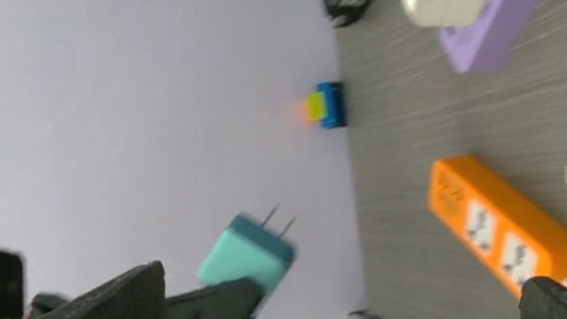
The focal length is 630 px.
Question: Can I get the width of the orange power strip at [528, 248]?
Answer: about 2.2 in

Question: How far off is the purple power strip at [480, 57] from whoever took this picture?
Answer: about 18.0 in

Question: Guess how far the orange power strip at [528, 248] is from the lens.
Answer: about 16.7 in

